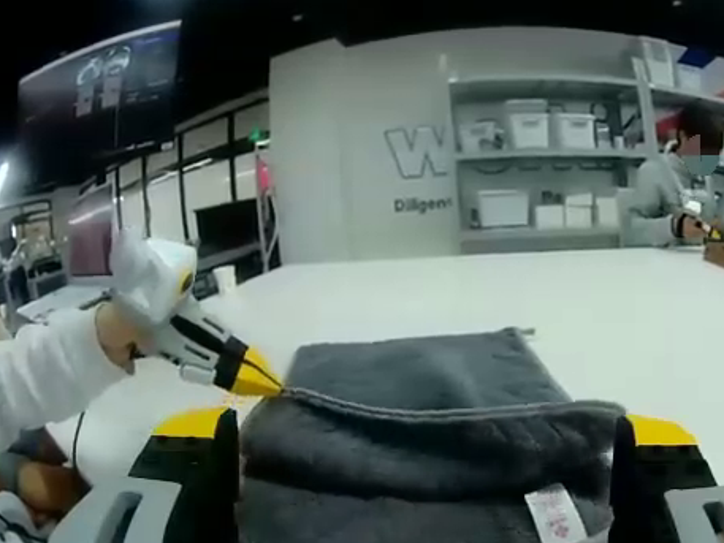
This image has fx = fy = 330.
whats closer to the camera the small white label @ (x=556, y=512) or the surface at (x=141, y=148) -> Pretty sure it's the small white label @ (x=556, y=512).
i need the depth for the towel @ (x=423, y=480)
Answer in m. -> 0.228 m, roughly.
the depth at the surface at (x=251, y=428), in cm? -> I'd estimate 30.9 cm.
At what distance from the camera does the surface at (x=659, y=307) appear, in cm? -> About 45.5 cm from the camera.
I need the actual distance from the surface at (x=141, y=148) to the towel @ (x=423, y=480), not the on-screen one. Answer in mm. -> About 854 mm.
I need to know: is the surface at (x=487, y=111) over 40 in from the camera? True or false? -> true
